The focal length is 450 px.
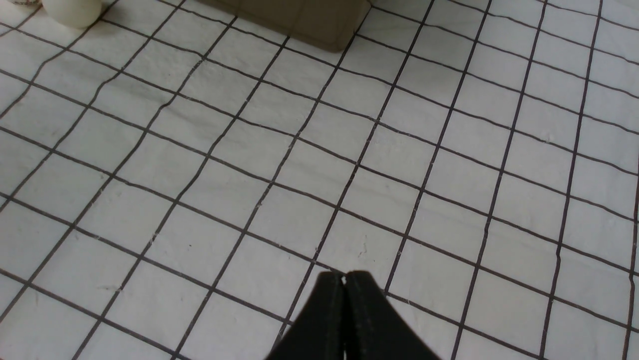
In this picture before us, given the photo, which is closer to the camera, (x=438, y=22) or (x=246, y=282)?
(x=246, y=282)

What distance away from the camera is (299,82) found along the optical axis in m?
0.351

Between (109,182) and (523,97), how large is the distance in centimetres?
31.4

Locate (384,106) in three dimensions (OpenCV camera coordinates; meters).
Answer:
(0.043, -0.063, 0.347)

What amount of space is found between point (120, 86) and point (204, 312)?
0.600 ft

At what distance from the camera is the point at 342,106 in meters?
0.343

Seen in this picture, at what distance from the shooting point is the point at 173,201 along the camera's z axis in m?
0.293

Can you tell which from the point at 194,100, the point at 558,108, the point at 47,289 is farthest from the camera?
the point at 558,108

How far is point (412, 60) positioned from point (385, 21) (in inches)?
1.92

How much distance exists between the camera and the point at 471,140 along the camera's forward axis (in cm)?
33.8

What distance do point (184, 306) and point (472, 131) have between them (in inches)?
9.27

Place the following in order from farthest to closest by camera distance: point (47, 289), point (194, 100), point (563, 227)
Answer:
point (194, 100), point (563, 227), point (47, 289)

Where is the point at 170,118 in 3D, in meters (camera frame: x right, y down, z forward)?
(-0.113, -0.050, 0.324)

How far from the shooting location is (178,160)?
0.308 metres

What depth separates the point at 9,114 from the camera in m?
0.315

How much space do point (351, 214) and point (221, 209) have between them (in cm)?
8.4

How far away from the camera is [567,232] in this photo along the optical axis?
0.307 metres

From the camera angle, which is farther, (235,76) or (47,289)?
(235,76)

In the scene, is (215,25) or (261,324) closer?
(261,324)

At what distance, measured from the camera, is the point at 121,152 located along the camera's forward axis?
1.009ft

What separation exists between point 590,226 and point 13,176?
1.258ft

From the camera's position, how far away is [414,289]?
27.9 cm

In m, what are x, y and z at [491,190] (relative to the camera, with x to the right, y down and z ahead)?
(0.114, 0.001, 0.319)
